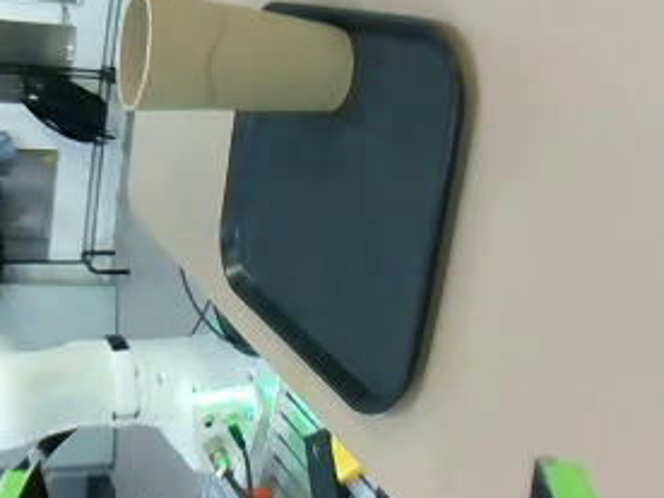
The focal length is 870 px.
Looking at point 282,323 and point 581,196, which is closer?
point 581,196

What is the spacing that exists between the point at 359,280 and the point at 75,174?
4031mm

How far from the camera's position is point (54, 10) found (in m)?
4.079

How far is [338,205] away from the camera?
641 millimetres

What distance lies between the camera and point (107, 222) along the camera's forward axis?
14.818 feet

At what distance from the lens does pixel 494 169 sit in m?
0.486

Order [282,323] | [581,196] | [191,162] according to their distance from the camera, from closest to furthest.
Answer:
1. [581,196]
2. [282,323]
3. [191,162]

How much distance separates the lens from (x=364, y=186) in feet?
1.996

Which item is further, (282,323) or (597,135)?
(282,323)

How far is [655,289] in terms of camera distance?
1.242 feet

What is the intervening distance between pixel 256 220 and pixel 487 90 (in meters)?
0.331

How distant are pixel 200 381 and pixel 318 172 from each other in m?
0.485

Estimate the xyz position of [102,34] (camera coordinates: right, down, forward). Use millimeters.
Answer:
(-1153, -1087, 4215)

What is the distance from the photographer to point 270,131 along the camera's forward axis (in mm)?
747

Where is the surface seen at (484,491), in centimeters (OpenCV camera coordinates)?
(8.9, 13.9, 48.4)

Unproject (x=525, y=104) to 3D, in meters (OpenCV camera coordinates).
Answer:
(0.105, -0.078, 0.461)

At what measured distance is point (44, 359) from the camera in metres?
1.003

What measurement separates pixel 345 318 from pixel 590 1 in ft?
0.994

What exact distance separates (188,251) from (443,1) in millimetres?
500

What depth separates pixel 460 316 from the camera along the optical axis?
0.511 meters

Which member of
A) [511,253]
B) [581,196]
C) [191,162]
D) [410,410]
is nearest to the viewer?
[581,196]

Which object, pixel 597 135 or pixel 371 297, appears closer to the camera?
pixel 597 135

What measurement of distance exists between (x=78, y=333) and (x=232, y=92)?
4.226 metres
